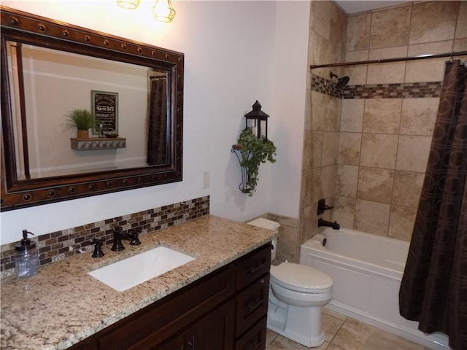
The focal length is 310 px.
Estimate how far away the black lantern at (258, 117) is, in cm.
239.5
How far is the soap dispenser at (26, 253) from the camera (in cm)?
122.0
